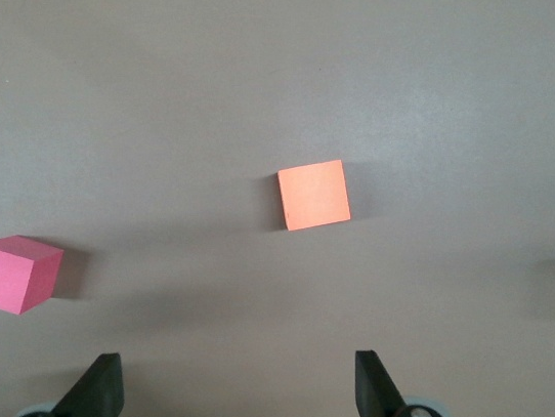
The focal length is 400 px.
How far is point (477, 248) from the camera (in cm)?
44.2
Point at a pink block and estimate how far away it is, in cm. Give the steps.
Pixel: (12, 277)
Edge pixels: (3, 310), (24, 238)
Size in the image = sqrt((24 - 3)^2 + (310 - 238)^2) = 75 px
Physical size: about 8.0 cm
Depth = focal length * physical size / size in the image = 400 * 8.0 / 75 = 42.7 cm
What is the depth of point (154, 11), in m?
0.43
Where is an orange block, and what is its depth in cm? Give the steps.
Pixel: (312, 190)
Edge pixels: (283, 200), (345, 189)
Size in the image = sqrt((345 - 283)^2 + (200 - 189)^2) = 63 px
Physical size: about 6.1 cm
Depth = focal length * physical size / size in the image = 400 * 6.1 / 63 = 38.7 cm
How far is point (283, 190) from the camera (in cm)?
38.4
